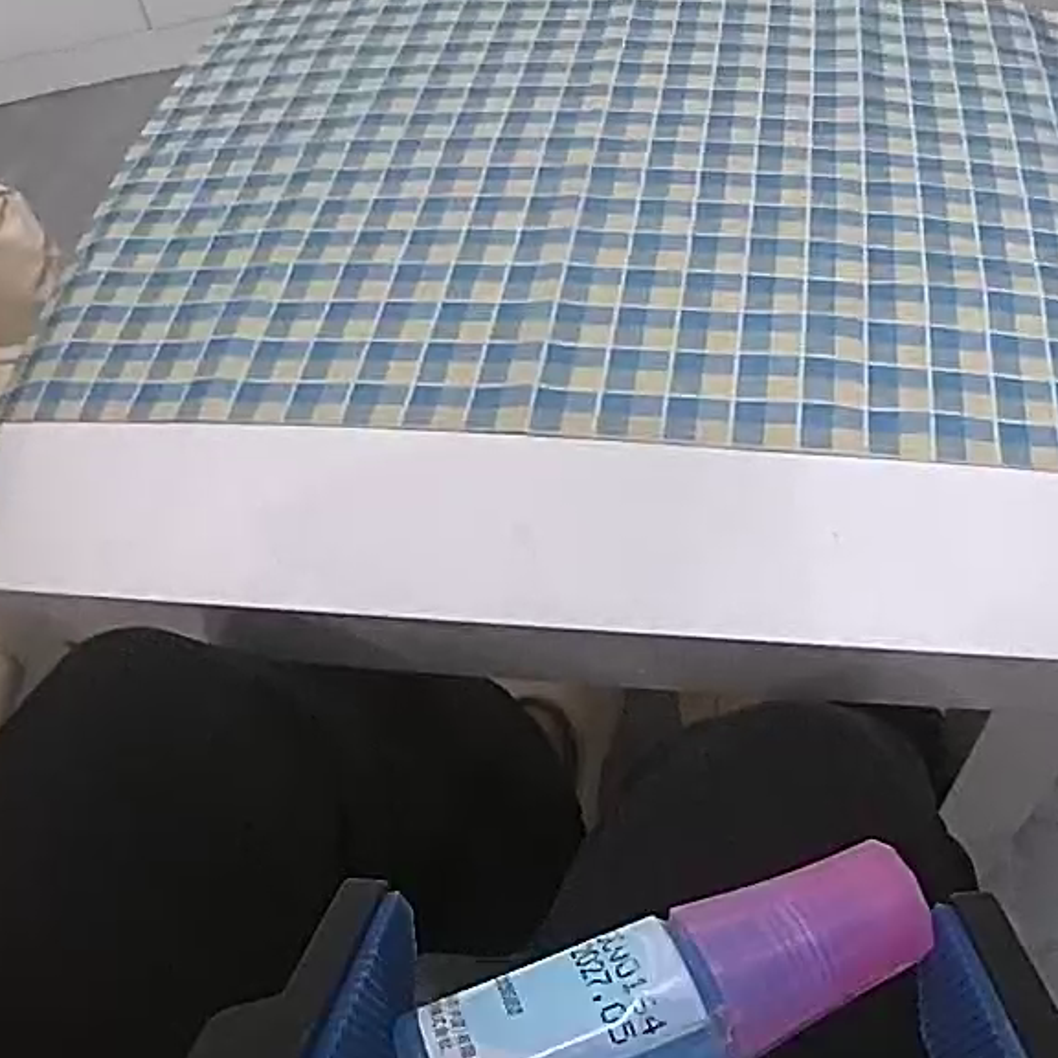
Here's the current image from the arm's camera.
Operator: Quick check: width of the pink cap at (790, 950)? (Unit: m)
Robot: 0.015m
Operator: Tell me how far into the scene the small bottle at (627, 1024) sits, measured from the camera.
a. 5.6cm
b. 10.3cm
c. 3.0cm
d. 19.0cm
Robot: b
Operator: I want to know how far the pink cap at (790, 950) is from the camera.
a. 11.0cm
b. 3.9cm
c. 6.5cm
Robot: a
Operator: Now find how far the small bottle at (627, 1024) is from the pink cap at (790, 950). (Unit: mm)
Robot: 18mm
